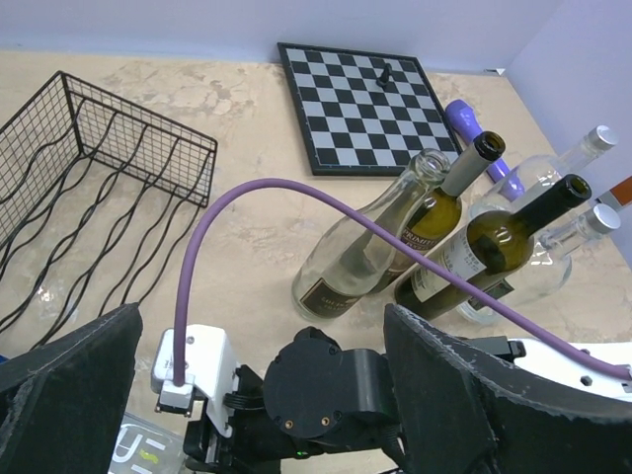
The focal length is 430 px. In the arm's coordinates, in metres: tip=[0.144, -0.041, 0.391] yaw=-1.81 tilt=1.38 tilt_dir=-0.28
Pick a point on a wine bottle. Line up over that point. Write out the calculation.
Wine bottle: at (434, 221)
Going straight down, the gripper lands at: (212, 395)
Offset right in the image: about 0.225 m
Offset up in the image: about 0.198 m
Image right, in the arm's axes = (cos(yaw), sin(yaw)) = (cos(-1.81), sin(-1.81)) = (-0.237, -0.972)
Image up, in the arm's axes = (-sin(yaw), cos(yaw)) = (0.972, -0.237)
Move = offset right * image right + offset up * image up = 0.225 * (-0.237, -0.972) + 0.198 * (0.972, -0.237) = (0.139, -0.266) m
Goal = tip + move = (0.144, -0.041) + (0.139, -0.266) = (0.283, -0.307) m
Length of the move = sqrt(0.139^2 + (-0.266)^2) = 0.300 m
Lined up before moving (within 0.02 m)? 0.300 >= 0.02, so no
